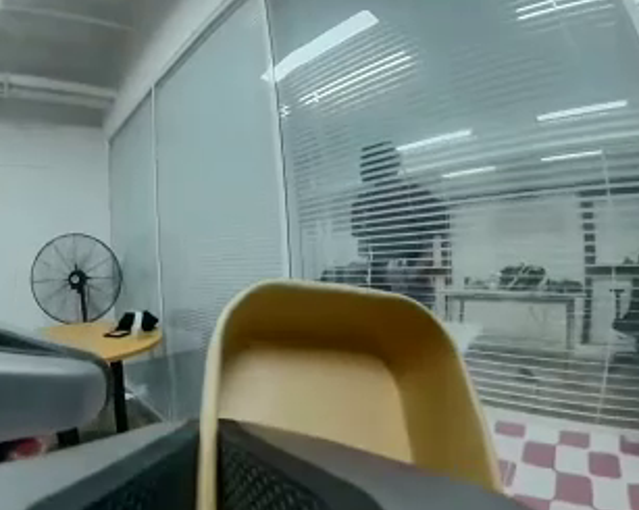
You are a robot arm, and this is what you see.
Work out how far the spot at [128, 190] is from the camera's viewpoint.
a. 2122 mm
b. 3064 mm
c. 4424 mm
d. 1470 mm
a. 2122 mm
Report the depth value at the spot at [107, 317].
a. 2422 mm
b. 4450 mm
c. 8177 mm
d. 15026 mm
a. 2422 mm
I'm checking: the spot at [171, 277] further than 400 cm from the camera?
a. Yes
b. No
b. No
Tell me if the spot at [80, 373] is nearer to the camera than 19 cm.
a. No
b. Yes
b. Yes
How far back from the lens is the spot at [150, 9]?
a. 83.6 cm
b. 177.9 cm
b. 177.9 cm
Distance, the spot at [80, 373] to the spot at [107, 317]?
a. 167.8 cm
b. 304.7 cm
b. 304.7 cm
